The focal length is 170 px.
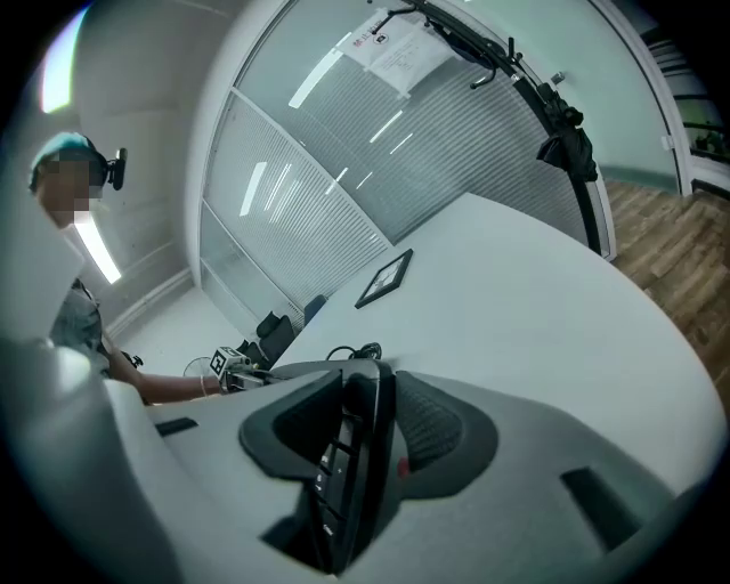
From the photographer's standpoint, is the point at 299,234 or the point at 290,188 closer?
the point at 290,188

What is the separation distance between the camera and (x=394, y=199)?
777 mm

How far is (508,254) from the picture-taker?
0.172 meters

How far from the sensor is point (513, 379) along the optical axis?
0.265 ft

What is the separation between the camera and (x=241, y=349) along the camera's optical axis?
2.516 m

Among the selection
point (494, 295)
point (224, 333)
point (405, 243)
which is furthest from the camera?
point (224, 333)

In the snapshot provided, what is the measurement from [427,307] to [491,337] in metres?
0.110

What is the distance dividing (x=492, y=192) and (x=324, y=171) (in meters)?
0.814

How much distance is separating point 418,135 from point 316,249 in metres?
0.859

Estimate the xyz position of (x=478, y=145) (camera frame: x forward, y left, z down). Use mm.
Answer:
(513, -467, -581)

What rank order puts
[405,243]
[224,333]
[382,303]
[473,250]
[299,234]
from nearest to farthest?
[473,250] → [382,303] → [405,243] → [299,234] → [224,333]

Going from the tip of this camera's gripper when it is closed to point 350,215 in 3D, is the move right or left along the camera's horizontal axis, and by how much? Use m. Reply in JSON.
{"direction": "left", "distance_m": 0.076}

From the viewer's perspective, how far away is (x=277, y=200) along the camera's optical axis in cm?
99.2

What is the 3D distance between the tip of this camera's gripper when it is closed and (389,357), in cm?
10.5

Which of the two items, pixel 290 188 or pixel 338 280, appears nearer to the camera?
pixel 290 188

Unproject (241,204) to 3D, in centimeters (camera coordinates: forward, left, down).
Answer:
(112.7, 100.7, -65.0)

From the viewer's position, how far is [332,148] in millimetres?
728

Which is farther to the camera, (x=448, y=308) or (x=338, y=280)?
(x=338, y=280)

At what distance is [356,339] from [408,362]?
0.157 meters

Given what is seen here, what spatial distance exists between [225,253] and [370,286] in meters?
1.973

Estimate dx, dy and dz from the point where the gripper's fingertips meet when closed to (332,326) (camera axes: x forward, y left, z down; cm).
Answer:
(40.2, 9.5, 7.5)

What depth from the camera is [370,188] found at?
31.04 inches

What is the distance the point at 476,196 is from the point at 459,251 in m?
0.358

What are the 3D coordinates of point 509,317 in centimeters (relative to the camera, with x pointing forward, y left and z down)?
(11.7, -12.0, 2.7)

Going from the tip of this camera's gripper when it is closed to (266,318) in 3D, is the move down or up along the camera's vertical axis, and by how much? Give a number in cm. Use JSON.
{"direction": "down", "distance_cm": 31.7}

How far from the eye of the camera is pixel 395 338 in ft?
0.737

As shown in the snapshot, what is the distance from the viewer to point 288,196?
953mm
